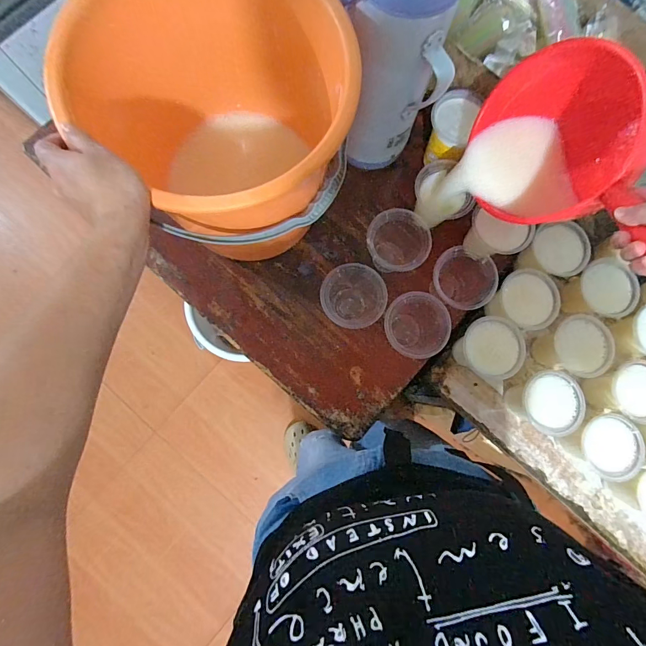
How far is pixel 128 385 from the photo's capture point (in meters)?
1.380

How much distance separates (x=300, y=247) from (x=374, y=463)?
372 millimetres

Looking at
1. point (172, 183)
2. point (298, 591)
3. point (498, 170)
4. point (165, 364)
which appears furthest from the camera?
point (165, 364)

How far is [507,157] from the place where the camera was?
20.79 inches

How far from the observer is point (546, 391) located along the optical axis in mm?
569

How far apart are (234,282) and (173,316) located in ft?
2.837

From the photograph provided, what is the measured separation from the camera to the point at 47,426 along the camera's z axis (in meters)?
0.230

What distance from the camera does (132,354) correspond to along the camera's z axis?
4.559ft

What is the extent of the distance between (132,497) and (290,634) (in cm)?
141.4

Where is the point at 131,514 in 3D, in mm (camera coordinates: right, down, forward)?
(-677, 676, 1358)

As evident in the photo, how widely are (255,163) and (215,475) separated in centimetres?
111.3

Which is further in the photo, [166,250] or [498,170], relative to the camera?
[166,250]

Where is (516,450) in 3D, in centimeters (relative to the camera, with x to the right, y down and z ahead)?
(32.5, 21.3, 64.0)

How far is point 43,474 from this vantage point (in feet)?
0.723

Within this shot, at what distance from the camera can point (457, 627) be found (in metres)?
0.207

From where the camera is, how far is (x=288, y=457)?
132.5 cm

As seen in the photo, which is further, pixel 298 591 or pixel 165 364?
pixel 165 364

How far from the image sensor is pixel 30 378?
236 millimetres

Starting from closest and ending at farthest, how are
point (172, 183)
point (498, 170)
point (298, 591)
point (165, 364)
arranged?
point (298, 591) → point (498, 170) → point (172, 183) → point (165, 364)

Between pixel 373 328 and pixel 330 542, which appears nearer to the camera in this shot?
pixel 330 542

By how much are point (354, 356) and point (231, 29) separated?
47.9cm

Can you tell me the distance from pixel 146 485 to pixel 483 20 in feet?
5.144

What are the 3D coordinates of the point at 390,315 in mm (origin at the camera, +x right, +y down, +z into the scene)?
(95, -12, 536)
